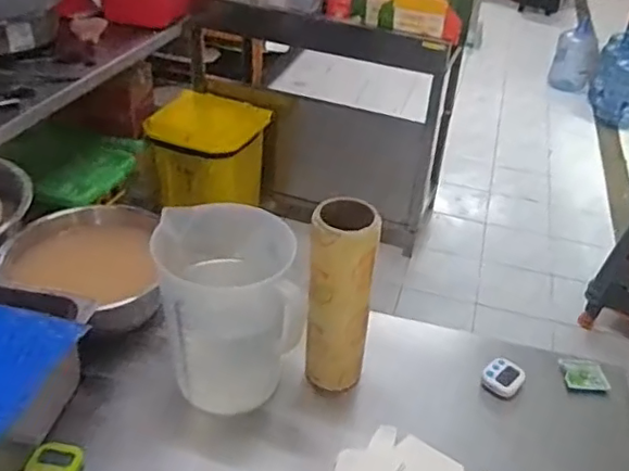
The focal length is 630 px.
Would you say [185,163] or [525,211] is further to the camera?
[525,211]

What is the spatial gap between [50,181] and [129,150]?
27.8 cm

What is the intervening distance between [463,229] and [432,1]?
1.085 meters

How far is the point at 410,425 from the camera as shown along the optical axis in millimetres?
994

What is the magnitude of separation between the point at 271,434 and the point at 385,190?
1560 millimetres

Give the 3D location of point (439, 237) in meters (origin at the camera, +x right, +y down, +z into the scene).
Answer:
(0.546, 0.007, 2.712)

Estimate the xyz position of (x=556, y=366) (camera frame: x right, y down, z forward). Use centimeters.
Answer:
(40.9, 22.1, 103.9)

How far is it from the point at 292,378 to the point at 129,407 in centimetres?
25.1

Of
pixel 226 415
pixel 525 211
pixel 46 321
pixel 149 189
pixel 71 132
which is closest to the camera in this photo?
pixel 46 321

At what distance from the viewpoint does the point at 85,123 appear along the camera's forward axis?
208.9 centimetres

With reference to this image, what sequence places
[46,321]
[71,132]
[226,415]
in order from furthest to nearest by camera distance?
[71,132] → [226,415] → [46,321]

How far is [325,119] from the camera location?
2583 millimetres

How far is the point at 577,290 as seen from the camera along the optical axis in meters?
2.340

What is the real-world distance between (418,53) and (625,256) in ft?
3.283

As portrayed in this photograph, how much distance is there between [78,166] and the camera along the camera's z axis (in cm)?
204.6

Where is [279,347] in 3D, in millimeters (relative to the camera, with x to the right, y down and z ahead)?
(-51, 168, 939)

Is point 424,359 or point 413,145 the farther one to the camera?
point 413,145

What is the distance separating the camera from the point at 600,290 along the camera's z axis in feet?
7.211

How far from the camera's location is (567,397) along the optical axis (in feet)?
3.314

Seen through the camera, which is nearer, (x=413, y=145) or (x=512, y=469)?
(x=512, y=469)

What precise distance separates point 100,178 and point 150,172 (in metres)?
0.222

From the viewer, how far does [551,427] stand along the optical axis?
969mm

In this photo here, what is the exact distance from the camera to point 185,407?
0.942 metres
